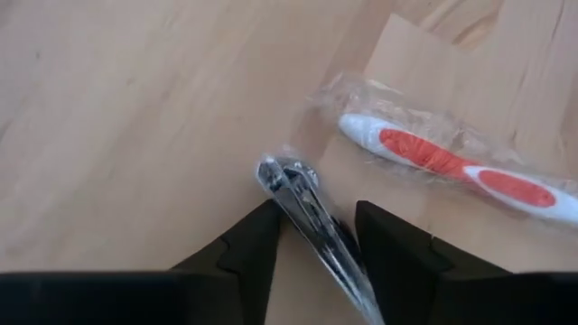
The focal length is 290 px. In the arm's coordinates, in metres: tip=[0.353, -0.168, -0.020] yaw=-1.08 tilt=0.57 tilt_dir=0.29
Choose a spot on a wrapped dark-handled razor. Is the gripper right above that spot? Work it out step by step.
Wrapped dark-handled razor: at (302, 203)
Going straight down, the gripper lands at: (318, 216)
Error right in the picture ≈ -0.009 m
Error up in the picture ≈ 0.002 m
Picture right, in the arm's axes = (cos(yaw), sin(yaw)) = (cos(-1.08), sin(-1.08)) = (0.471, -0.882)
Picture up, in the arm's axes = (-sin(yaw), cos(yaw)) = (0.882, 0.471)
Move = error right × picture right + error up × picture up = -0.009 × (0.471, -0.882) + 0.002 × (0.882, 0.471) = (-0.002, 0.009) m
Goal = tip + move = (0.353, -0.168) + (-0.002, 0.009) = (0.351, -0.159) m
Distance to move = √((-0.002)² + 0.009²) = 0.009 m
Lined up (within 0.02 m)? 0.009 < 0.02, so yes
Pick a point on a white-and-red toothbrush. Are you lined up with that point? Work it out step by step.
White-and-red toothbrush: at (452, 162)
Going straight down, the gripper lands at: (318, 216)
Error right in the picture ≈ 0.044 m
Error up in the picture ≈ 0.017 m
Picture right, in the arm's axes = (cos(yaw), sin(yaw)) = (cos(-1.08), sin(-1.08)) = (0.471, -0.882)
Picture up, in the arm's axes = (-sin(yaw), cos(yaw)) = (0.882, 0.471)
Move = error right × picture right + error up × picture up = 0.044 × (0.471, -0.882) + 0.017 × (0.882, 0.471) = (0.036, -0.031) m
Goal = tip + move = (0.353, -0.168) + (0.036, -0.031) = (0.389, -0.199) m
Distance to move = √(0.036² + (-0.031)²) = 0.048 m
Lined up (within 0.02 m)? 0.048 ≥ 0.02, so no
